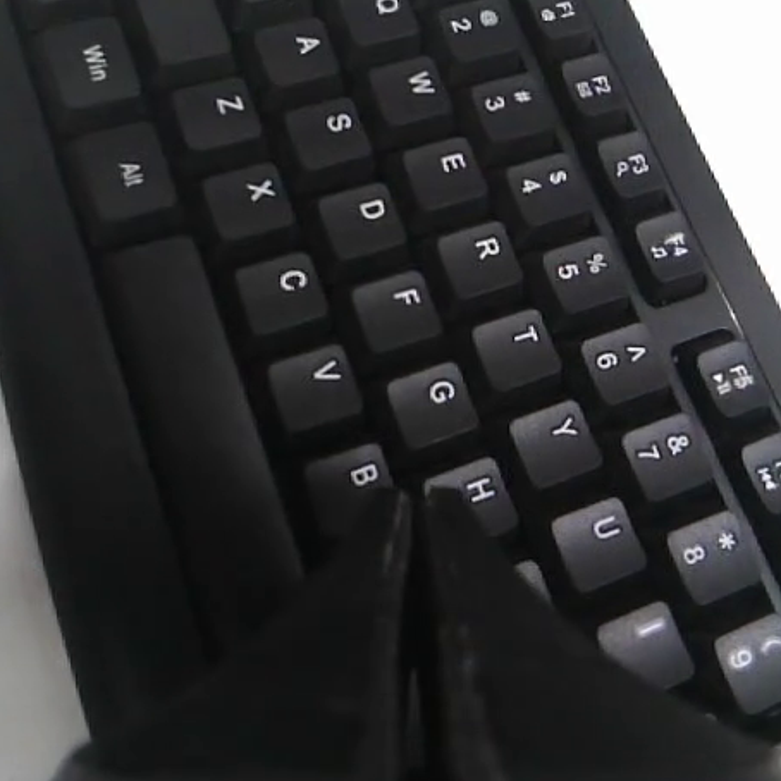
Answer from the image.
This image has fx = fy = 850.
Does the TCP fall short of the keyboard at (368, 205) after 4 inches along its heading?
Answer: nope
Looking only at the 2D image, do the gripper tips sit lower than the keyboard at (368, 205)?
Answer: Yep.
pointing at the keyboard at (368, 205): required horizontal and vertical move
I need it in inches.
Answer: Jog 0 inches to the left and 2 inches up.
